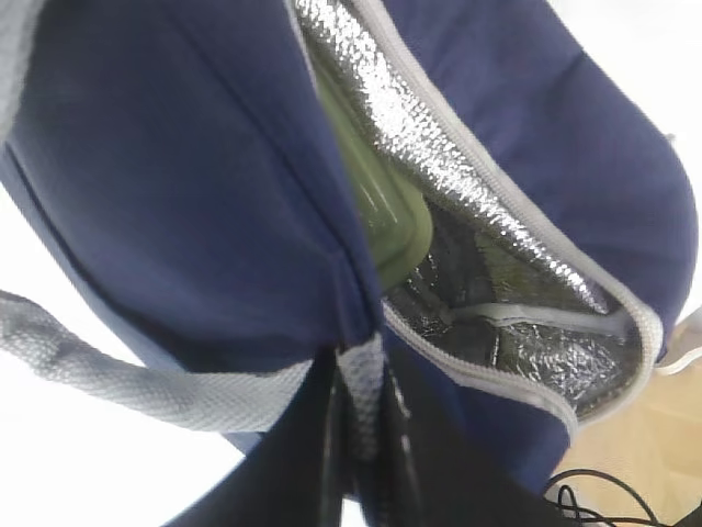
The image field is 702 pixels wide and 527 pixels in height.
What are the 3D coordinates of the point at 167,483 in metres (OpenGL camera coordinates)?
(-0.096, -0.124, -0.283)

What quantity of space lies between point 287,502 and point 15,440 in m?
0.26

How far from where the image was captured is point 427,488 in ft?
0.22

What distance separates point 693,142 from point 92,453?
46.2cm

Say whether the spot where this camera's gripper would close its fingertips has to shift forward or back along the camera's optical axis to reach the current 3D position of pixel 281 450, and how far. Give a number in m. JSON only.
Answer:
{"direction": "back", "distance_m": 0.042}

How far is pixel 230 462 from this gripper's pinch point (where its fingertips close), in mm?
205

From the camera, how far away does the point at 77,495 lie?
0.27 meters

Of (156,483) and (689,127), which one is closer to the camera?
(156,483)

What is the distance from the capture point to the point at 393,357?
0.11 meters

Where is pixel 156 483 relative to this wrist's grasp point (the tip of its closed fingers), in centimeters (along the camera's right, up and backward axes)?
(-10.3, -8.8, -16.1)

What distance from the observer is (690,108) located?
426 millimetres

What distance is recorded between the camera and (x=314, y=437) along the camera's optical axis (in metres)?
0.08

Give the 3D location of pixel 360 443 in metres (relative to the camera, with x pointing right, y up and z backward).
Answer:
(0.002, -0.037, -0.102)

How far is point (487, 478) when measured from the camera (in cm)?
7.1

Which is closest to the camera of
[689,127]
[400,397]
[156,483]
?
[400,397]

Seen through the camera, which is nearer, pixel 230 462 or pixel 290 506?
pixel 290 506

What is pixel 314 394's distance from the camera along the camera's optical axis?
0.308ft

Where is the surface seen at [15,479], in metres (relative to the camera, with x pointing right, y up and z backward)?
(-0.160, -0.111, -0.259)

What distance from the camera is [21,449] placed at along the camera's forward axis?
0.853ft

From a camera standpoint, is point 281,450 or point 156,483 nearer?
point 281,450

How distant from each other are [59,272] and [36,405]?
6.5 centimetres

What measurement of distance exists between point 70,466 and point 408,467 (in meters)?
0.26

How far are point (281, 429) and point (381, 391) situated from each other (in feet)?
0.07

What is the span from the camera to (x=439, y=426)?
85 mm

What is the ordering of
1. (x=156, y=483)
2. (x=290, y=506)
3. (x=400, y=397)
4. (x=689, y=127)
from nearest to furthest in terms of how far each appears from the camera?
(x=290, y=506) < (x=400, y=397) < (x=156, y=483) < (x=689, y=127)

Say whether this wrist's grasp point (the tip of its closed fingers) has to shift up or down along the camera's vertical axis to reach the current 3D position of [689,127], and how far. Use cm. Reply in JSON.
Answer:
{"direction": "up", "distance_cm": 12.7}
